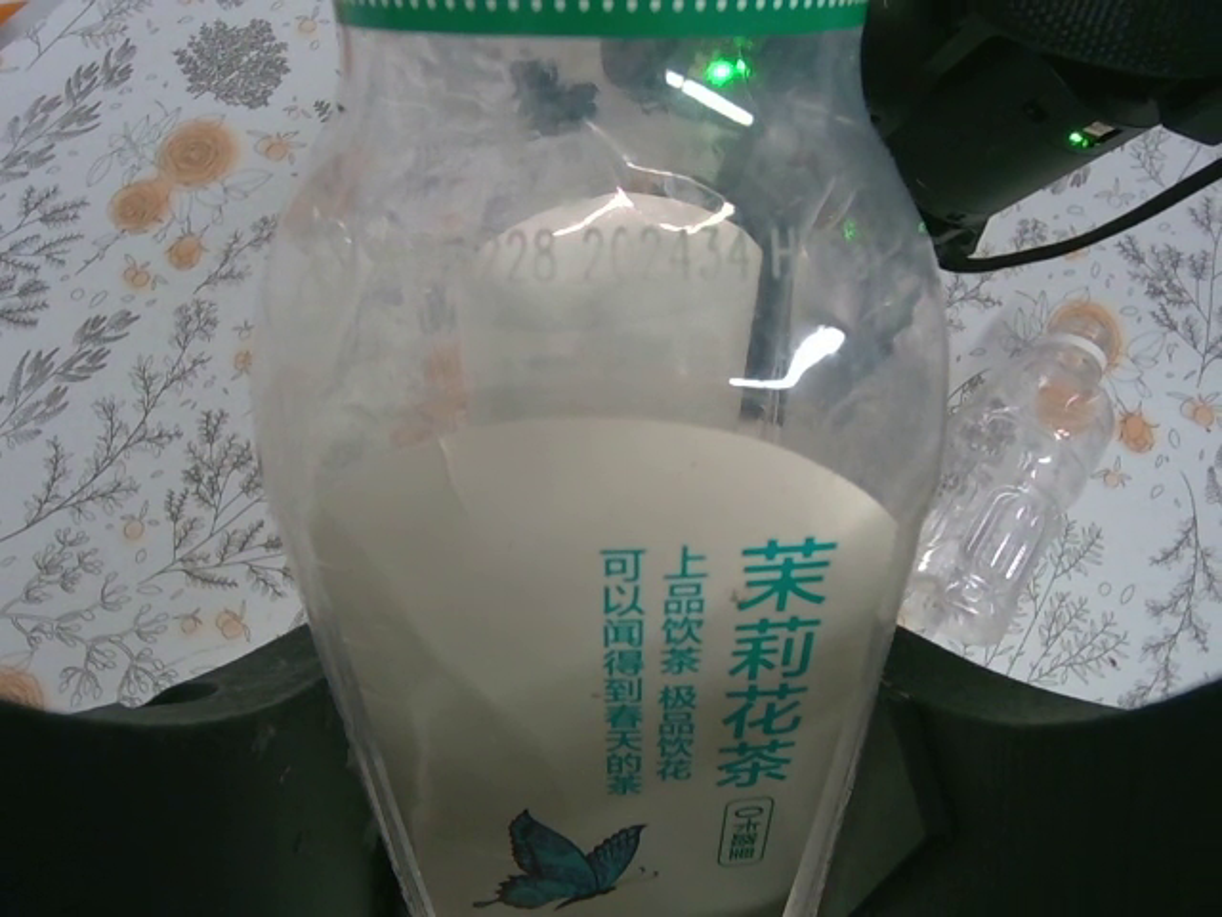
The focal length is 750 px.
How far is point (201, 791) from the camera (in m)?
0.054
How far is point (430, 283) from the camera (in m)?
0.060
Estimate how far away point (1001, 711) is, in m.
0.065
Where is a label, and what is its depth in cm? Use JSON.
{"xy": [608, 625], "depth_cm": 6.5}
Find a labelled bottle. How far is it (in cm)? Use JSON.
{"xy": [600, 371], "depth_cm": 5.8}
